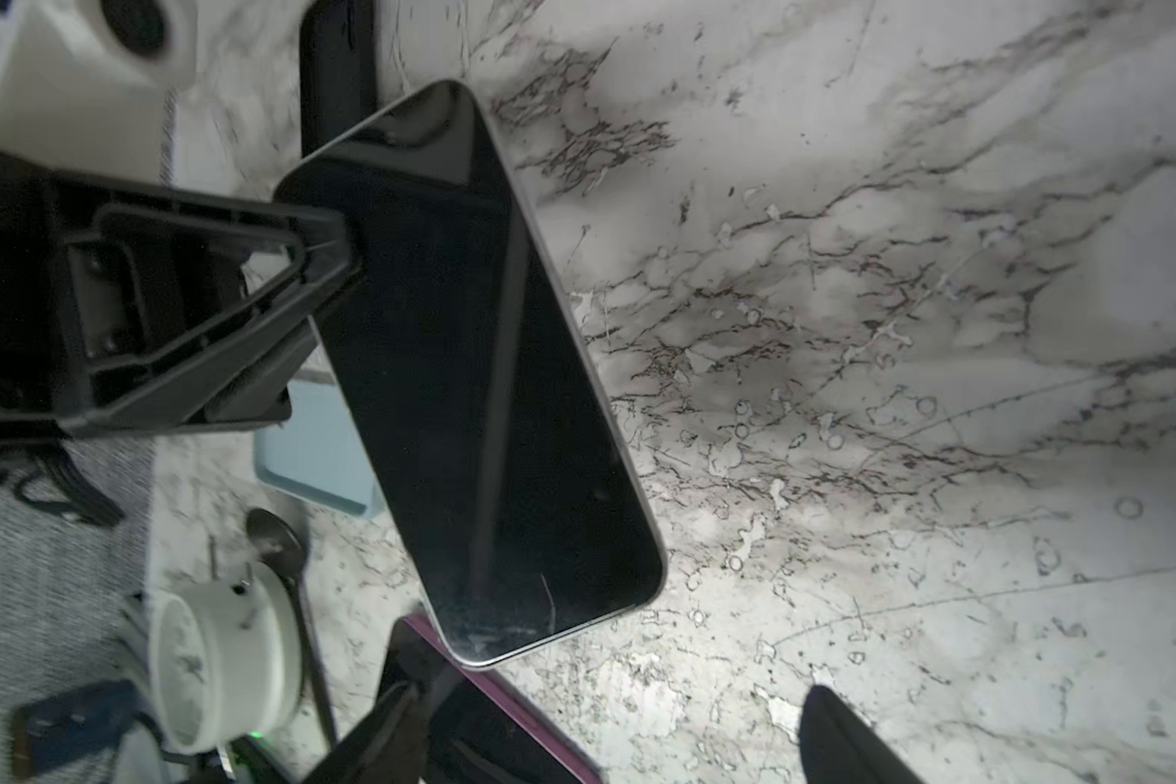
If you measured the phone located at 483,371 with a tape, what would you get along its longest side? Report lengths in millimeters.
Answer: 146 millimeters
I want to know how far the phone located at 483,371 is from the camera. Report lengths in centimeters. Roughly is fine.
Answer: 14 centimeters
